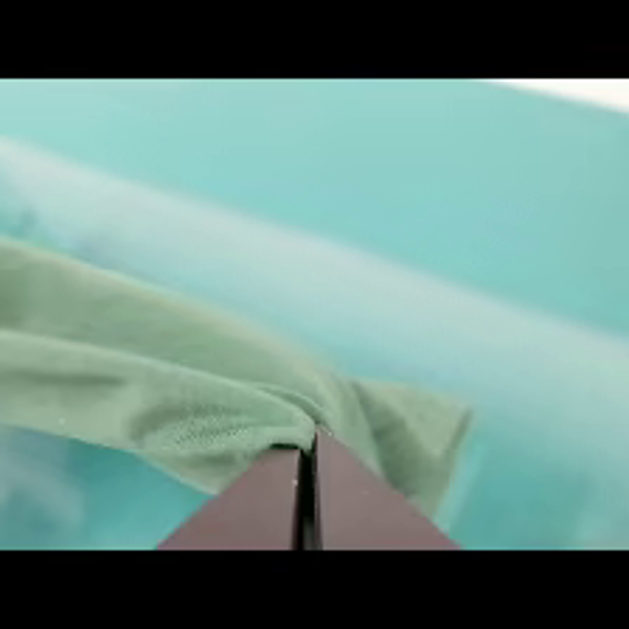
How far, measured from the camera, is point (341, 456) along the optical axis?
144 mm

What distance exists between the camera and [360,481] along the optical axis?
129 mm

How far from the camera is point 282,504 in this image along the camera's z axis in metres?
0.12

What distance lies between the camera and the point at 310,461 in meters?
0.15

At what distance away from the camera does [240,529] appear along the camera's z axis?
0.11 m

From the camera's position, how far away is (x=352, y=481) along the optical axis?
0.13m

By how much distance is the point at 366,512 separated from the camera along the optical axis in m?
0.12

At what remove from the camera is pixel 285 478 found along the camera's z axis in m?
0.13
